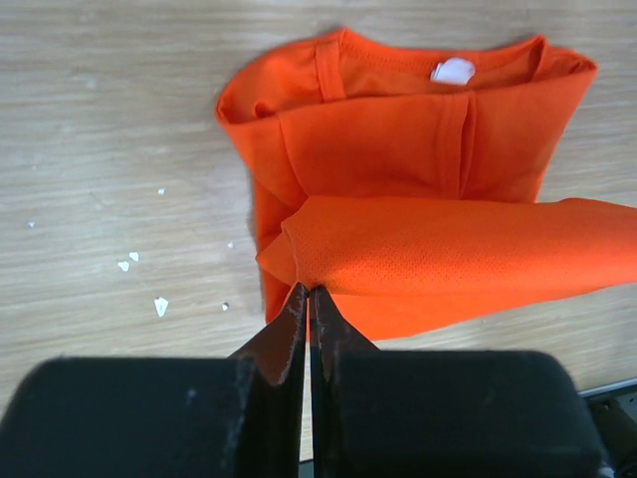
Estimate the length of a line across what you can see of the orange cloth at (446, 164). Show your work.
True size ≈ 23.3 cm
Endpoints: (254, 211), (558, 138)
Size in pixels = √((558 - 254)² + (211 - 138)²) = 313 px
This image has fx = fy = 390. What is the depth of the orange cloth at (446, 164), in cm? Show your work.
Distance = focal length · true size / size in pixels = 390 · 23.3 / 313 = 29.0 cm
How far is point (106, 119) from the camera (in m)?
0.227
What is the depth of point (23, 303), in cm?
26.3
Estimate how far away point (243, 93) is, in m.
0.233
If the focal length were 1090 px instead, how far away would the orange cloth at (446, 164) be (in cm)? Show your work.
Distance = focal length · true size / size in pixels = 1090 · 23.3 / 313 = 81.1 cm
